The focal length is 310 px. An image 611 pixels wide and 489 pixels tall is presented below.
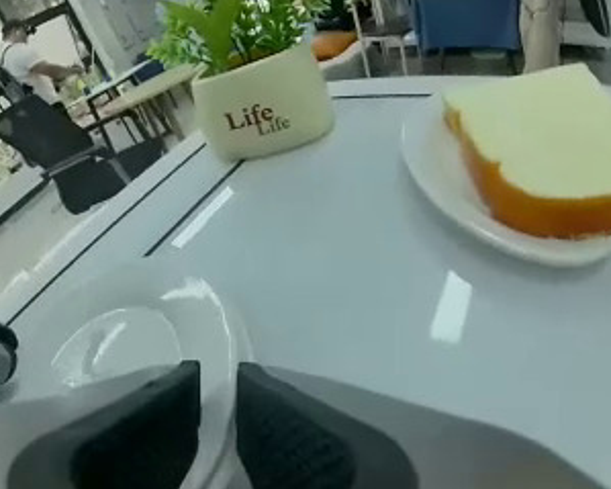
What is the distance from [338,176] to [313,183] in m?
0.017

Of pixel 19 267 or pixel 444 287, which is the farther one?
pixel 19 267

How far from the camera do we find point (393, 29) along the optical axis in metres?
1.969

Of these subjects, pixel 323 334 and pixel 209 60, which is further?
pixel 209 60

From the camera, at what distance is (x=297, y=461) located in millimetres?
94

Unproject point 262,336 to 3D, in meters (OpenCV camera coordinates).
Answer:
(-0.019, 0.043, 0.141)

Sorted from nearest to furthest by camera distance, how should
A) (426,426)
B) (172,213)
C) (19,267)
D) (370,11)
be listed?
(426,426) → (172,213) → (19,267) → (370,11)

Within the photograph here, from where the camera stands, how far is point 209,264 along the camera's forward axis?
0.590 ft

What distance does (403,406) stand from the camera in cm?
11.0

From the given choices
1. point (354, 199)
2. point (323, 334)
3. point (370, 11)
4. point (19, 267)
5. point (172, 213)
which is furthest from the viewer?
point (370, 11)

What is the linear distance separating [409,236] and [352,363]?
0.240ft

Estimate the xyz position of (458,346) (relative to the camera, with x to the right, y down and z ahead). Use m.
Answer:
(0.062, 0.040, 0.121)

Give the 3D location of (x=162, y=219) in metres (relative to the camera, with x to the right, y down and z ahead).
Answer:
(-0.113, -0.018, 0.226)

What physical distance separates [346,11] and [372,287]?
10.620 ft

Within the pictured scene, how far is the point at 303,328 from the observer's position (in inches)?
5.53

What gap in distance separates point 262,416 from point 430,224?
0.125 metres

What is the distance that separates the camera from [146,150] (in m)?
1.391

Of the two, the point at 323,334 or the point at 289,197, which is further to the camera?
the point at 289,197

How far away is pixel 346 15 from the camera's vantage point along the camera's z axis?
2521 millimetres

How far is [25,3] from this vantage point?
6.408ft

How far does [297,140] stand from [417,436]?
21.3cm

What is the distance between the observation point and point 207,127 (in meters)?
0.248
